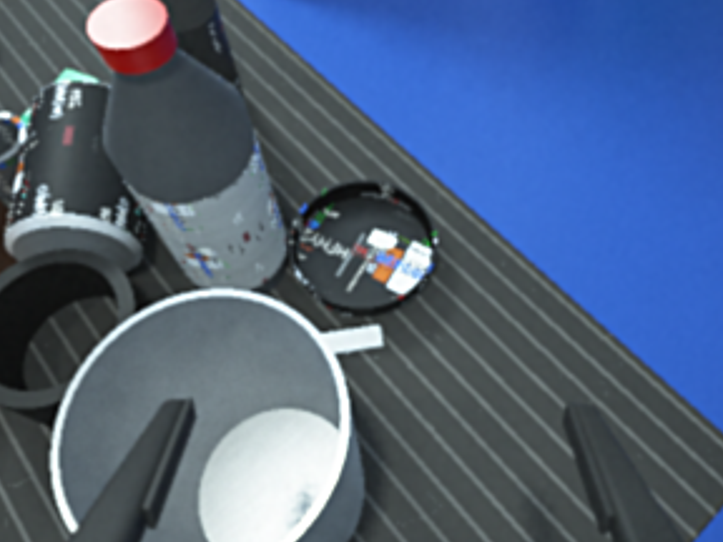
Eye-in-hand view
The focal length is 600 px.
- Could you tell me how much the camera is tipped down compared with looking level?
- Approx. 62°
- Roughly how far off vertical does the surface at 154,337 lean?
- Approx. 0°
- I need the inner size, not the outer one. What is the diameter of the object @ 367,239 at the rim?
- Approx. 90 millimetres
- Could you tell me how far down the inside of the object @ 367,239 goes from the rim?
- Approx. 16 millimetres
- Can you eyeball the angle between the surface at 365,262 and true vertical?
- Approx. 90°
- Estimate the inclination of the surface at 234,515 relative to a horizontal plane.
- Approx. 0°
